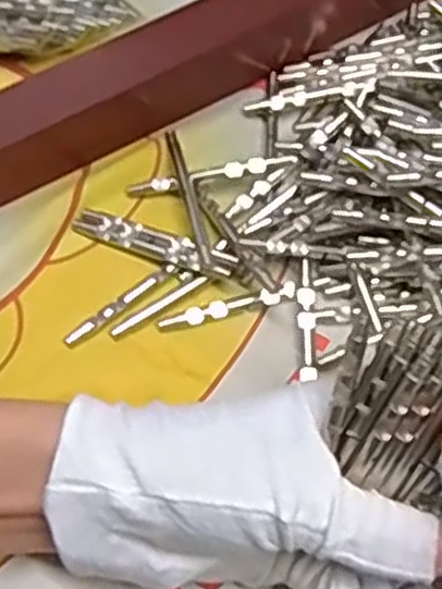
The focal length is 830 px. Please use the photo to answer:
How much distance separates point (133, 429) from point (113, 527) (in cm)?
2.9

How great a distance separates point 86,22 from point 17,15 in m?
0.032

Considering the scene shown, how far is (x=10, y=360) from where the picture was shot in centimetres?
30.9

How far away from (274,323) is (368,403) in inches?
3.25

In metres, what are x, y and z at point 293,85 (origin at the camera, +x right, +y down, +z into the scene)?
(0.031, -0.091, 0.361)

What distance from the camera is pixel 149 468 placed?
0.236 m

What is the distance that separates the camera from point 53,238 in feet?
1.082

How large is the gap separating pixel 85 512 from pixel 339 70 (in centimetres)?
21.8

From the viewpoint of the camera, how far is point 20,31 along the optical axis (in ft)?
1.139

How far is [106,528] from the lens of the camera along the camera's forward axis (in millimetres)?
242

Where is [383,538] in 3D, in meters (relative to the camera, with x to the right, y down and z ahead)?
(0.044, 0.067, 0.235)

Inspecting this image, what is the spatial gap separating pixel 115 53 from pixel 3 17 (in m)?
0.059

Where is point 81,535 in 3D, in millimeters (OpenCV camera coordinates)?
(-41, 70, 241)

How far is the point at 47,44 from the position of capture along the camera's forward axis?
353 mm

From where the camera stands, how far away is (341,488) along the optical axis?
0.235 meters

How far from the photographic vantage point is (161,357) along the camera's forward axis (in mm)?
313

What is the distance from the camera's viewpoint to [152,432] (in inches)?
9.63
